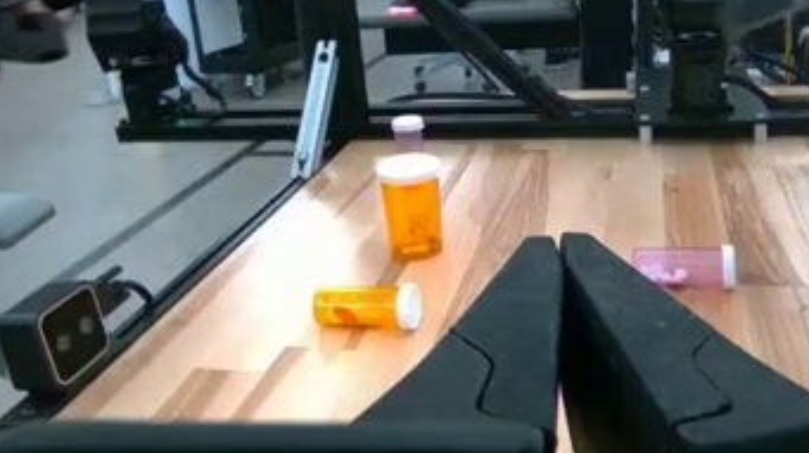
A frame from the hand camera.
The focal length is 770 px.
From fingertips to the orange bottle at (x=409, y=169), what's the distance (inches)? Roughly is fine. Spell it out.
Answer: eighteen inches
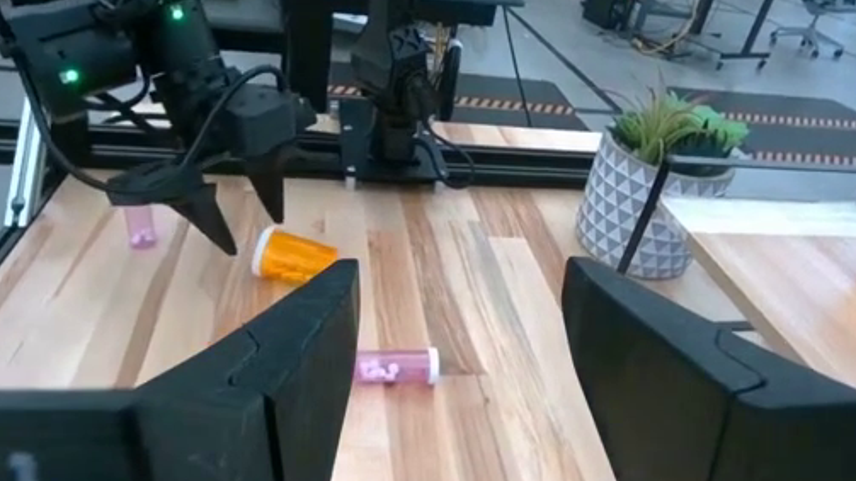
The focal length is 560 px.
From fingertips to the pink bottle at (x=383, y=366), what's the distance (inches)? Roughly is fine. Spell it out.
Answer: thirteen inches
